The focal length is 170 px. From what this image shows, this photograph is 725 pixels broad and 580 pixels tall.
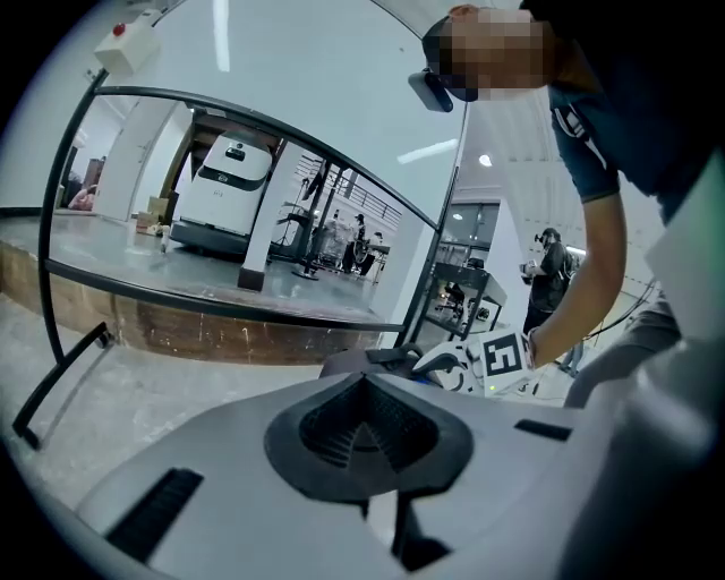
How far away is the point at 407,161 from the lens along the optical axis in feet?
1.531

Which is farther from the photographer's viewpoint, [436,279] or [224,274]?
[436,279]

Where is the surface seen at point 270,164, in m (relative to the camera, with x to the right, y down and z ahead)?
(-0.819, -1.117, 1.228)

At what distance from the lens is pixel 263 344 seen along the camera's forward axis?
0.692 metres

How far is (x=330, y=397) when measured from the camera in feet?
0.249

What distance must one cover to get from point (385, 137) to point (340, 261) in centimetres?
315.7

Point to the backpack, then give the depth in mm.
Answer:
[360,360], 331 mm

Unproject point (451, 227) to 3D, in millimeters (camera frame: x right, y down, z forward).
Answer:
(3268, -2272, 5638)

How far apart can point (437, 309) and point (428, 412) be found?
10.064 feet

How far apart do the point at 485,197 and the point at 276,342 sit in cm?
644.9

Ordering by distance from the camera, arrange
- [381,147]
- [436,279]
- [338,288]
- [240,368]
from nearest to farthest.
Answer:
[381,147], [240,368], [436,279], [338,288]

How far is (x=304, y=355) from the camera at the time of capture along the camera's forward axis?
32.32 inches

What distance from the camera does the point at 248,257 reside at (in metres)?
0.752

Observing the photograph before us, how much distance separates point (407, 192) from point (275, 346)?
32.58 inches

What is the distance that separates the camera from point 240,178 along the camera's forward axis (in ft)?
3.452

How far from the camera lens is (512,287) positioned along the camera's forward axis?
150.51 inches

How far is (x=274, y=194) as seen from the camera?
2.385 feet

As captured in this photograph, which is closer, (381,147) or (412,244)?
(381,147)
